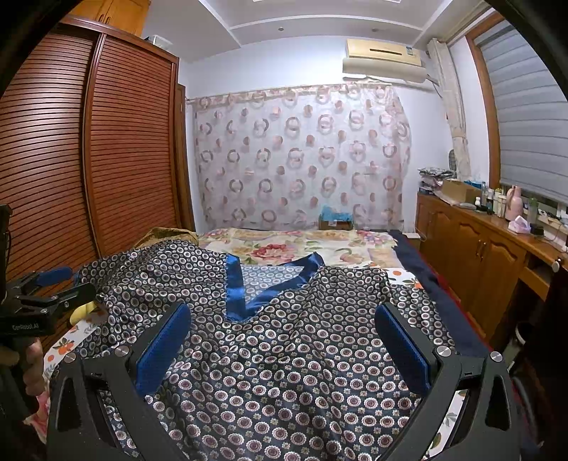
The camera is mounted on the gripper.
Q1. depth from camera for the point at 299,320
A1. The camera is 32.0 cm from the point at 299,320.

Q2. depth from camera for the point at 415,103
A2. The camera is 160.6 cm from the point at 415,103.

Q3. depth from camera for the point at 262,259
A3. The camera is 111.5 cm from the point at 262,259.

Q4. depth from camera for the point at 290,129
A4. The camera is 196.2 cm from the point at 290,129.

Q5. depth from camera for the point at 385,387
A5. The camera is 17.6 cm from the point at 385,387.

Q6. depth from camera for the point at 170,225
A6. The camera is 132.9 cm from the point at 170,225.

